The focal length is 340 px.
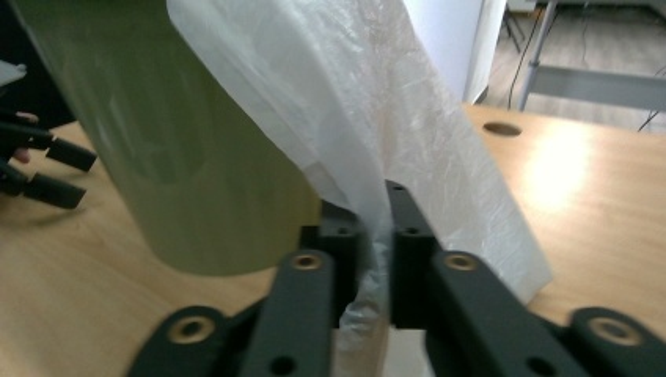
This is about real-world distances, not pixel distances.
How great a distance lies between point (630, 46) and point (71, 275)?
4830 mm

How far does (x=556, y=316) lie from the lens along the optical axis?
21.9 centimetres

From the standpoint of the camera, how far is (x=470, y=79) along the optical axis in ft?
5.886

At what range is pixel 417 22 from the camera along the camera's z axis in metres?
1.696

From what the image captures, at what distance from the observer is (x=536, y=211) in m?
0.313

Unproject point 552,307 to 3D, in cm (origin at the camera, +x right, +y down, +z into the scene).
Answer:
(14.6, 7.9, 22.5)

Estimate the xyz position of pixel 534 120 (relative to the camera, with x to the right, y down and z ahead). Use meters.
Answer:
(0.297, -0.100, 0.497)

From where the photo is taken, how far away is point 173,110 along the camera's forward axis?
0.577 feet

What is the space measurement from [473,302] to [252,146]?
0.162 meters

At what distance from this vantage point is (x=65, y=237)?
288mm

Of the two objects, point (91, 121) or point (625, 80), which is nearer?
point (91, 121)

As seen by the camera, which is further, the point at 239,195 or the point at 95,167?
the point at 95,167

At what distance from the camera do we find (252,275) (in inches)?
9.94

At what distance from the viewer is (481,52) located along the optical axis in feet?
6.081

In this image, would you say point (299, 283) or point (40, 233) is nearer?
point (299, 283)

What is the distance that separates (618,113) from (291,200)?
260.2cm

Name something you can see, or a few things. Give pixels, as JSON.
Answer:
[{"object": "film", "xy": [376, 142]}]

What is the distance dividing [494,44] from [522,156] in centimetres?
208.6
